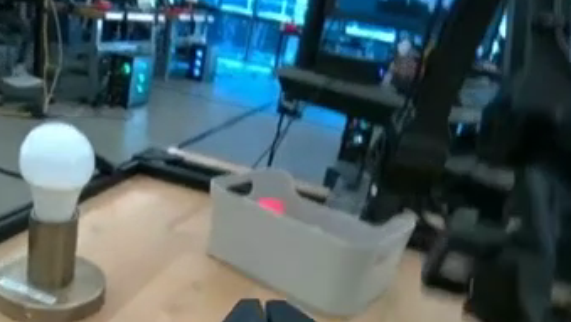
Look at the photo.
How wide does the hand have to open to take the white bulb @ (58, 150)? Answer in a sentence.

The white bulb @ (58, 150) is roughly 0.054 m across.

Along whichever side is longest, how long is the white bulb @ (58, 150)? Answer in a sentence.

Taking its longest dimension, the white bulb @ (58, 150) measures about 0.078 m.

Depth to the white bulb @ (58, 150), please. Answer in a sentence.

The camera is separated from the white bulb @ (58, 150) by 0.418 m.

